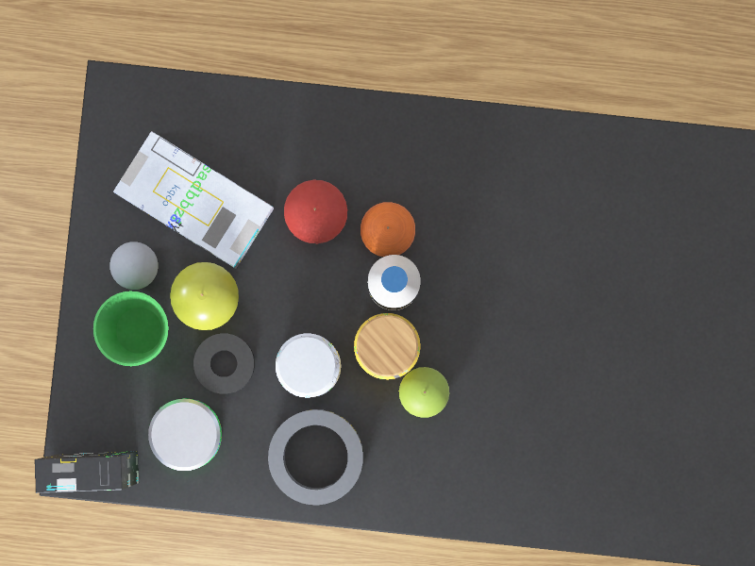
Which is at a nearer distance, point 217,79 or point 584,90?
point 217,79

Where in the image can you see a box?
(86, 472)

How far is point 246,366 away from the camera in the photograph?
274.5 cm

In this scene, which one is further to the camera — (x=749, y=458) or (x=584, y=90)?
(x=584, y=90)

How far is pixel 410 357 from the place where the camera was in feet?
8.75

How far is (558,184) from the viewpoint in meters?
2.77

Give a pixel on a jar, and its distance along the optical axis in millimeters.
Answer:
(308, 365), 2631 millimeters

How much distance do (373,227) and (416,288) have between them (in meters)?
0.10

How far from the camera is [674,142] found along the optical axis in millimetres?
2776

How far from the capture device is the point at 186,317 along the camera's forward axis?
2706mm

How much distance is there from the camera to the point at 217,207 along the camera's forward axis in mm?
2738

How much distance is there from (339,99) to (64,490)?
580 millimetres

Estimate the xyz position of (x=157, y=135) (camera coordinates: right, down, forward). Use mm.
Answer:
(-261, -175, 2742)

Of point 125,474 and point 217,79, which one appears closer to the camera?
point 125,474

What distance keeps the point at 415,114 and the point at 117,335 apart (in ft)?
1.46

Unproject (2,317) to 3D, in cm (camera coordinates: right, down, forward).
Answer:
(-57.0, 5.2, 351.4)

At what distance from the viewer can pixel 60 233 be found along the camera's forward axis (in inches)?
138.56

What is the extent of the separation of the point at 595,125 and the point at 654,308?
0.23 metres

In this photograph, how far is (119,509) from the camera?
11.486ft
